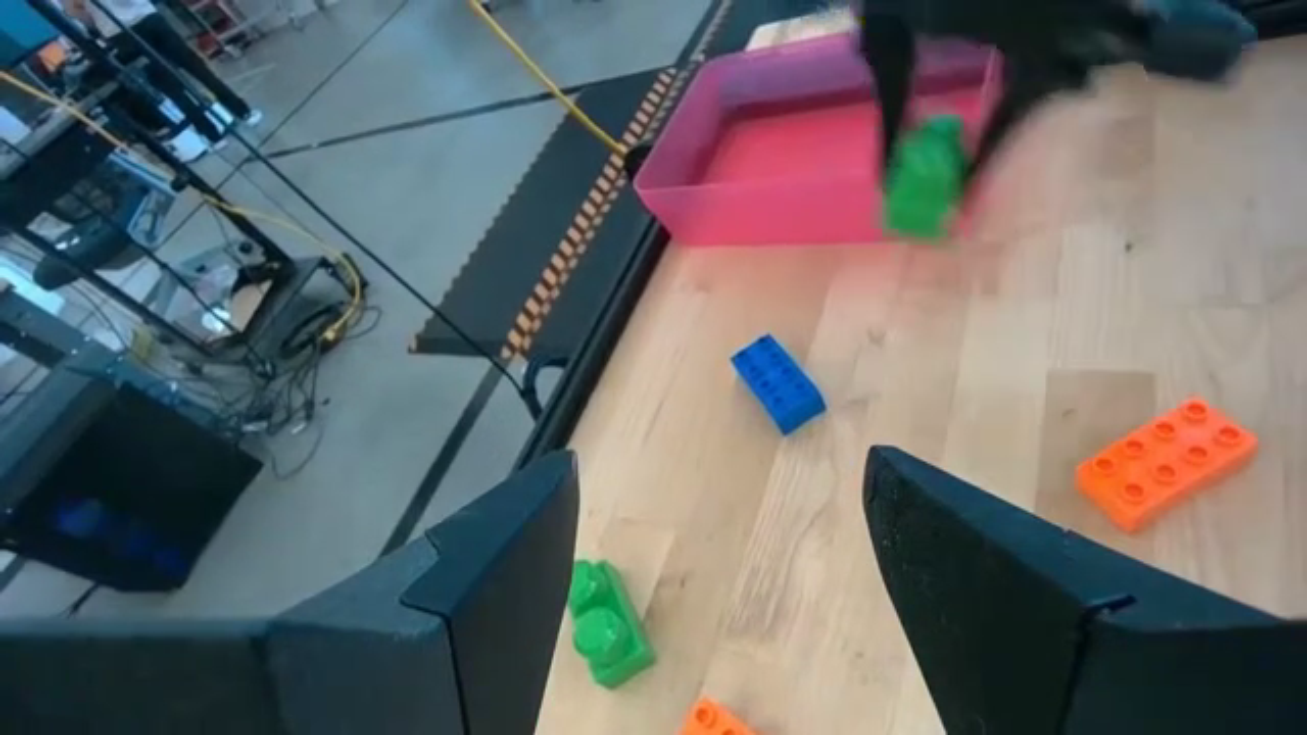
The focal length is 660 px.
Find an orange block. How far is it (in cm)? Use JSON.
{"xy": [1191, 446], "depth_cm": 29.1}
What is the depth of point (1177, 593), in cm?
6.1
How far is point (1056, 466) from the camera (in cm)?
33.1
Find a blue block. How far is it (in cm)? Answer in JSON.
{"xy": [768, 370], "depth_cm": 42.1}
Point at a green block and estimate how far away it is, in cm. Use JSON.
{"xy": [609, 642], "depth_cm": 33.9}
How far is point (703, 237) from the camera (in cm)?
54.4
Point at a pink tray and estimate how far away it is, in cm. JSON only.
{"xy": [791, 182], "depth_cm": 45.7}
